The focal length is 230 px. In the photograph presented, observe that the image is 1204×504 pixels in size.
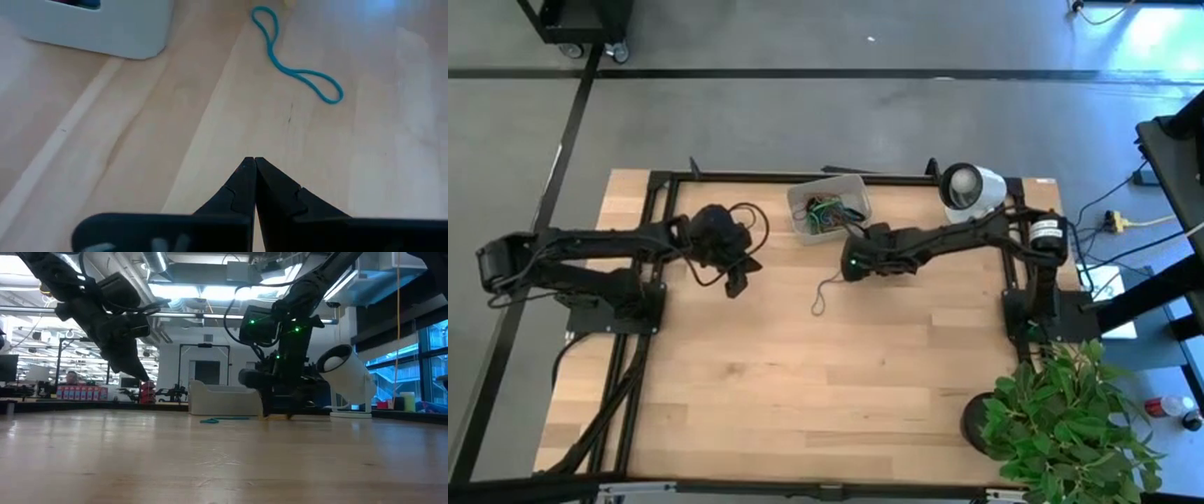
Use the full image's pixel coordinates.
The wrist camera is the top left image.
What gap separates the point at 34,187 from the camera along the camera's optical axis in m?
0.15

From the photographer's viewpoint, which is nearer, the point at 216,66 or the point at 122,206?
the point at 122,206

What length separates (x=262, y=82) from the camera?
0.22 meters

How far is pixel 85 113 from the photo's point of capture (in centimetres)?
17.2

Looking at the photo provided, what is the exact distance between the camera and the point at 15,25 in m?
0.17

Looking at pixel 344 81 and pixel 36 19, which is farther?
pixel 344 81

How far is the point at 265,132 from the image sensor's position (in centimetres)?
19.8

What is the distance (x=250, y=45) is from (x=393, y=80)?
0.17 meters

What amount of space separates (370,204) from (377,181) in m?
0.02

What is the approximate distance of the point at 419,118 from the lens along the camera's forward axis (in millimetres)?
246

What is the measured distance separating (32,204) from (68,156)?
0.04 metres

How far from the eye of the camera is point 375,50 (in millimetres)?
274

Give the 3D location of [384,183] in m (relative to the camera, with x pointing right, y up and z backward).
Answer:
(0.143, -0.050, -0.203)

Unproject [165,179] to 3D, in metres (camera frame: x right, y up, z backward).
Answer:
(-0.044, -0.037, -0.165)

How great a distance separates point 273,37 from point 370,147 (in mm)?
149

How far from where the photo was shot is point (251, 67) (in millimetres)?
223

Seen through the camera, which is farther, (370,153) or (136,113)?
(370,153)
